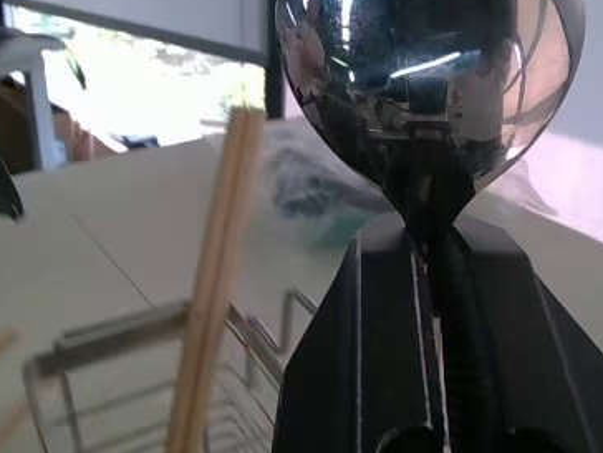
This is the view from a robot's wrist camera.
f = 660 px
Q1. How far away from the viewer does the spot at pixel (582, 196) sit? Give it in cm. Number only.
A1. 80.6

Q2. Could you work out the distance between the spot at pixel (308, 380) and the spot at pixel (516, 297)? Give it in cm. Number only.
A2. 2.5

Q3. Which sits closer to the camera, the spot at pixel (199, 382) or the spot at pixel (398, 339), in this frame?
A3. spot at pixel (398, 339)

